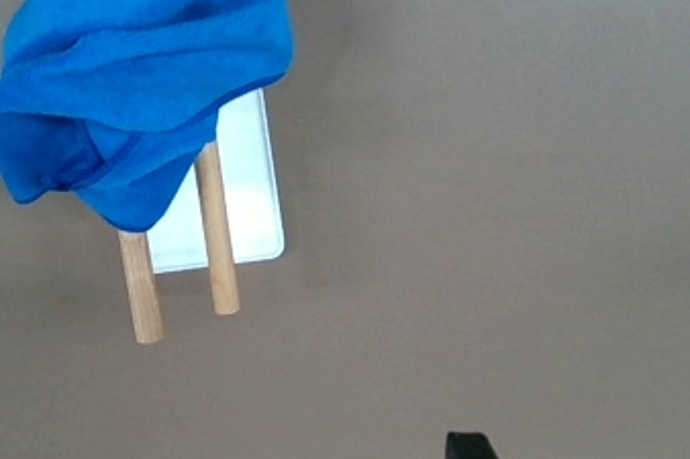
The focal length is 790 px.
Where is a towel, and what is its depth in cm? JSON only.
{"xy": [139, 31], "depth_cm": 36.7}
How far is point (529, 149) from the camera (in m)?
0.53
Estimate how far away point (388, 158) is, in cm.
53.3
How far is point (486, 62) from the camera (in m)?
0.52
